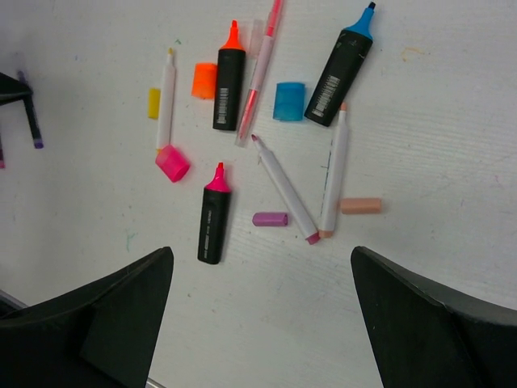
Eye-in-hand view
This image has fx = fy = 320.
the orange cap at <205, 73> left-right relation to gripper	left
fingertips nearer the highlighter at <354, 42> or the yellow cap at <153, 104>	the highlighter
measured depth of the orange cap at <205, 73>	304 mm
fingertip plane to the small pink cap at <171, 161>	153 mm
the small pink cap at <171, 161> lateral offset	93 mm to the left
